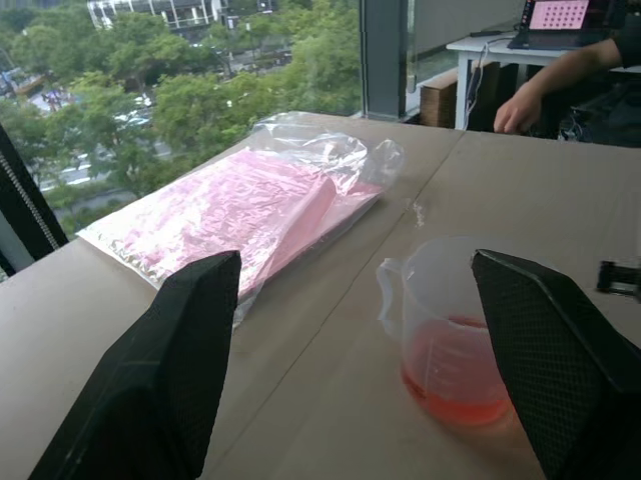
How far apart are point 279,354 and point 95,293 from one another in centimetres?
22.7

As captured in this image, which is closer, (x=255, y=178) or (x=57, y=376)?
(x=57, y=376)

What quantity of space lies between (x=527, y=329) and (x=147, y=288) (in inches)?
15.80

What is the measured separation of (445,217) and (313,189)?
6.45 inches

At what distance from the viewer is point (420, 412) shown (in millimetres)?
271

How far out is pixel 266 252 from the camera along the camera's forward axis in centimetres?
41.3

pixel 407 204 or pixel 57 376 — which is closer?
pixel 57 376

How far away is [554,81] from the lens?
87.7 centimetres

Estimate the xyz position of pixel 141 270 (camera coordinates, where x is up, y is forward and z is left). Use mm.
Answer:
(-33, 425, 199)

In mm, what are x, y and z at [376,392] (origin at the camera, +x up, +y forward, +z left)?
(-110, 286, -35)

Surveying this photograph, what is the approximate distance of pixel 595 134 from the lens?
3.184 ft

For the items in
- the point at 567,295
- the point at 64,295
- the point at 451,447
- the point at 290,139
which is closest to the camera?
the point at 567,295

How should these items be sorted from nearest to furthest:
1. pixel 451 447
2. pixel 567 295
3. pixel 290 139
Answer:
1. pixel 567 295
2. pixel 451 447
3. pixel 290 139

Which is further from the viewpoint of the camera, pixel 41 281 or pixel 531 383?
pixel 41 281

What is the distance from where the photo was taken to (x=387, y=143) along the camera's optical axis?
1.861 ft

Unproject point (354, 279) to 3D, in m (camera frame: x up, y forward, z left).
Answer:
(-0.038, 0.391, -0.027)

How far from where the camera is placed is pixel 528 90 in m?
0.872

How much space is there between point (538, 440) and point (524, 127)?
3.061 feet

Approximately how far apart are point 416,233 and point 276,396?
0.804 feet

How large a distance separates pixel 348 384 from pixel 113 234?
1.158 feet

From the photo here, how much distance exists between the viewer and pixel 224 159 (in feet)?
1.960

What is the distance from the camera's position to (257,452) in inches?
9.89

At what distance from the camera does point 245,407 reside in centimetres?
28.1
